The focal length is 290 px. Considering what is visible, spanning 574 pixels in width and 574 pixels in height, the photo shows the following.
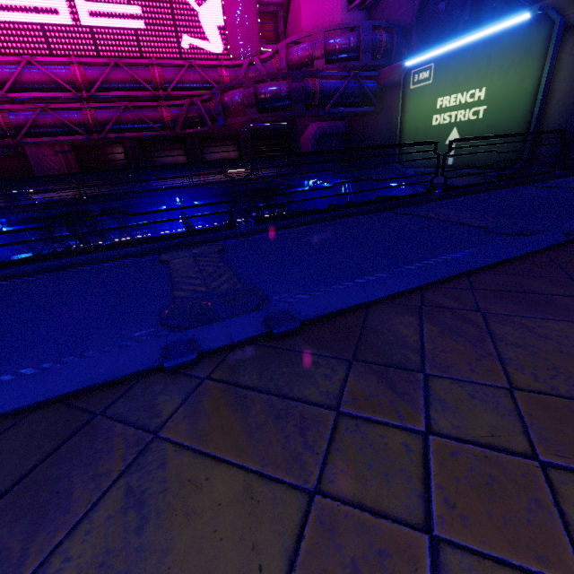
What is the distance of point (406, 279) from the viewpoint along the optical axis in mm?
2941

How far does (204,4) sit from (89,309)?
28847 mm

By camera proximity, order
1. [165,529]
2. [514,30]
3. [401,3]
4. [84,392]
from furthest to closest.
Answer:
[401,3], [514,30], [84,392], [165,529]

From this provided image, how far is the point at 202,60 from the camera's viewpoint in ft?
75.4

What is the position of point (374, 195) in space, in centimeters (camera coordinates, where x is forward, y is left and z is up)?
(2238, -682, 717)

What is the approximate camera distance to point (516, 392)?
1590 mm

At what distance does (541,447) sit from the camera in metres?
1.30

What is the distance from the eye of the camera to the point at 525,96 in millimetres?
11742

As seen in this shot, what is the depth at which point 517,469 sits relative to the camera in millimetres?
1224

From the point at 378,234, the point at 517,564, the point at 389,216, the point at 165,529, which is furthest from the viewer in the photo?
the point at 389,216

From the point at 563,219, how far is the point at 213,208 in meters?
15.6

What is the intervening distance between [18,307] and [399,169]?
21.0 m

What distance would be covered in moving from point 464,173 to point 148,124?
72.2 feet

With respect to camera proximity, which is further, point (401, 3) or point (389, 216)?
point (401, 3)

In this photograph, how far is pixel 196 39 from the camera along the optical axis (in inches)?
881

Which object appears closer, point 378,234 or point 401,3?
point 378,234

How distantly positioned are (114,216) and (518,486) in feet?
61.3

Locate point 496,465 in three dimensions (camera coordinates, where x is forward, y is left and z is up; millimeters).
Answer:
(1248, -911, -774)

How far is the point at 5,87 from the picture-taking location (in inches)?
717

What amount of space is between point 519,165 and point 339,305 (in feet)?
48.3

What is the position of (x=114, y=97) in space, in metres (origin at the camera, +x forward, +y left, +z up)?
(21.59, 12.99, 14.27)

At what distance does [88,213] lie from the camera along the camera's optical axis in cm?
1316

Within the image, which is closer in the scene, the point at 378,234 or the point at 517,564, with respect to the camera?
the point at 517,564
